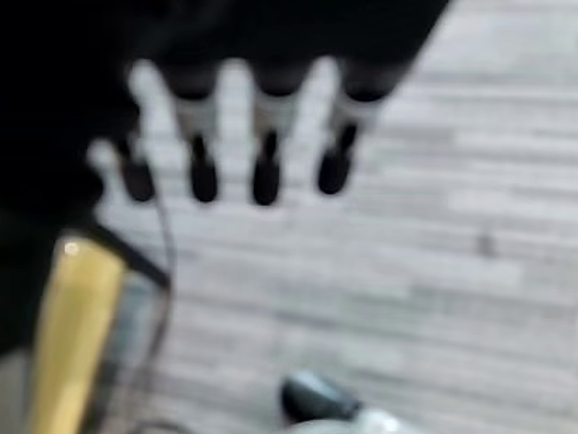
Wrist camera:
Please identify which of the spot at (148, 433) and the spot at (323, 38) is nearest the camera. spot at (323, 38)
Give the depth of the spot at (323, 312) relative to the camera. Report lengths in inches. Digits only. 26.6
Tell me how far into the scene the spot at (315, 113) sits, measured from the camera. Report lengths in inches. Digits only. 32.3
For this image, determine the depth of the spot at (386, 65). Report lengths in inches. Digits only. 4.1
